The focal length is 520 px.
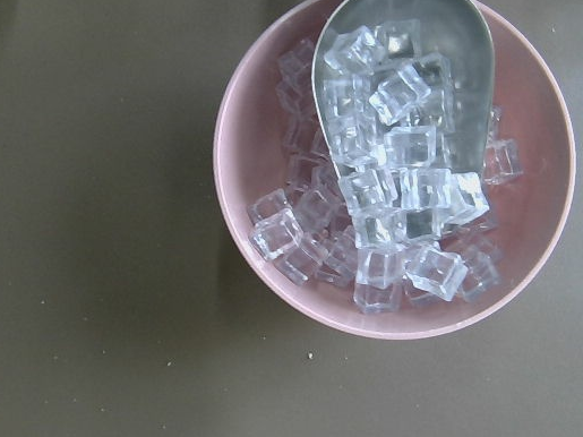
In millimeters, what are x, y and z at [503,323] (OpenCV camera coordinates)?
(152, 75, 374)

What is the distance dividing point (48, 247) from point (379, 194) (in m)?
0.232

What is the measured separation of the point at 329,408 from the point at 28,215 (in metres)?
0.249

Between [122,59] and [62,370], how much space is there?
0.730 ft

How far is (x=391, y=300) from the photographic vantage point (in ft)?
1.045

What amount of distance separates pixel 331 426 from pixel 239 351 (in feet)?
0.271

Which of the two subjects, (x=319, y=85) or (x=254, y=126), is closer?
(x=319, y=85)

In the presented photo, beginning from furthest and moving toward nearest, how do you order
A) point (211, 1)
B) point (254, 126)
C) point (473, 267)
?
point (211, 1) → point (254, 126) → point (473, 267)

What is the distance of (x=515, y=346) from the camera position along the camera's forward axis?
14.64 inches

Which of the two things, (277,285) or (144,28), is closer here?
(277,285)

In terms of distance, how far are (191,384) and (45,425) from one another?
0.332 feet

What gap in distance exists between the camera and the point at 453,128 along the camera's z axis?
0.996 feet

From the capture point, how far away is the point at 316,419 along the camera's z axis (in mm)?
360

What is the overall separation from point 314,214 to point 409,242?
0.061 m

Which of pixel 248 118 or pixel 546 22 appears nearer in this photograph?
pixel 248 118

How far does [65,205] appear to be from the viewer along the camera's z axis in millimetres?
367

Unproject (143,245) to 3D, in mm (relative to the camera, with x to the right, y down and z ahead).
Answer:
(-104, 19, 367)

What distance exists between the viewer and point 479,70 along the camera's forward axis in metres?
0.290

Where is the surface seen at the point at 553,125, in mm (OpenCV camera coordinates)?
(149, -53, 300)

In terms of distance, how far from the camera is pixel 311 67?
0.289 metres

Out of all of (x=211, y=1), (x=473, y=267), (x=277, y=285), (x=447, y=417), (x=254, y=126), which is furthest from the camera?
(x=211, y=1)

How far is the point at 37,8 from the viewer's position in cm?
38.2

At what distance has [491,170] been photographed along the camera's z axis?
33.3 centimetres
